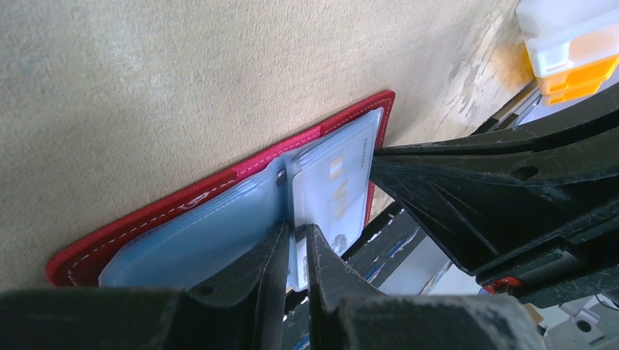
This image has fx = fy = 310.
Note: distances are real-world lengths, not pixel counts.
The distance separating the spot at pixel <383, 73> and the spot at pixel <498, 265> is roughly 11 cm.
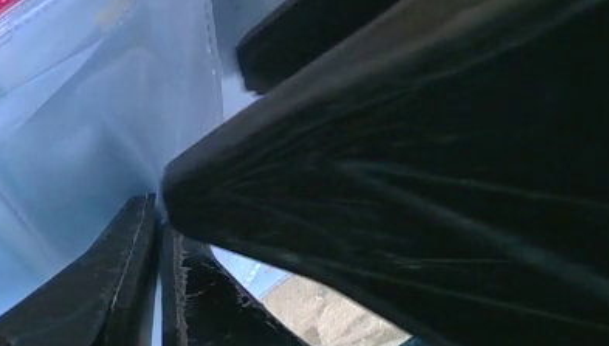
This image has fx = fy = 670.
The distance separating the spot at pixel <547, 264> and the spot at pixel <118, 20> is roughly 9 cm.
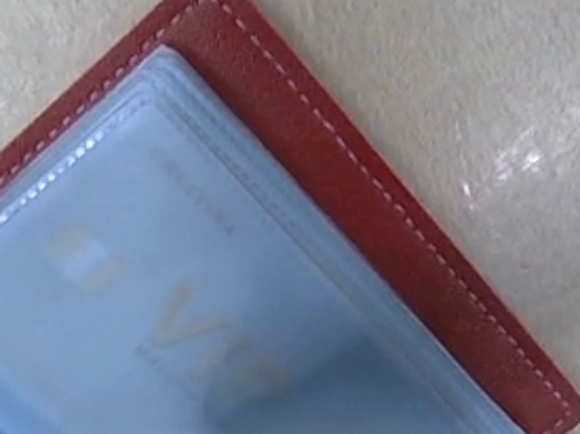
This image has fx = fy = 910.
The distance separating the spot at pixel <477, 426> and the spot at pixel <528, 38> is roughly 7 cm.
